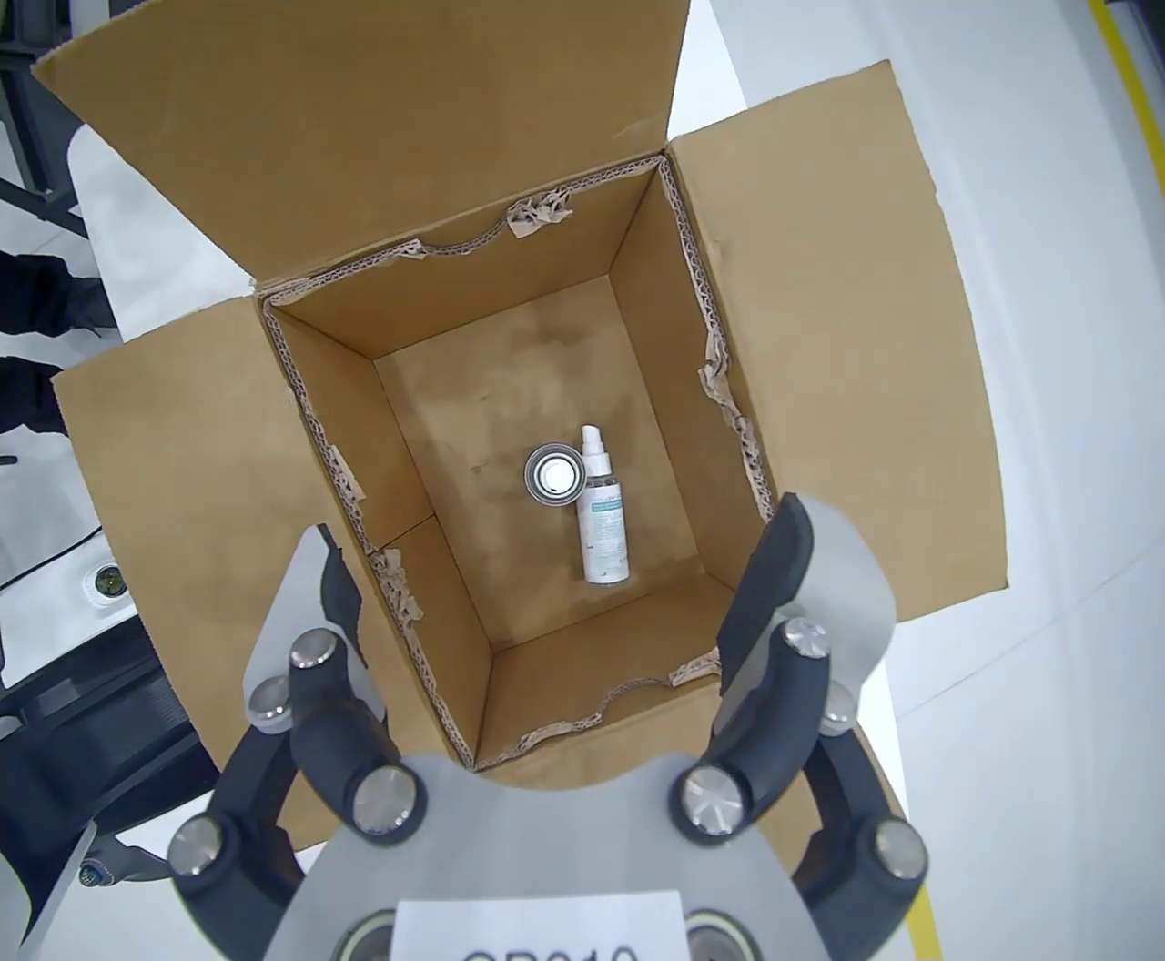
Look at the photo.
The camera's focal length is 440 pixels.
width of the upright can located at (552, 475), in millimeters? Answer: Roughly 49 mm.
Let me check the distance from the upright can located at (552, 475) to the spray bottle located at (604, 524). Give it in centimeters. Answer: Roughly 5.8 cm.
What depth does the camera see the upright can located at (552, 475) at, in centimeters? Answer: Roughly 36.0 cm.
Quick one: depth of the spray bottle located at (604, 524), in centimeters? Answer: Roughly 36.3 cm.
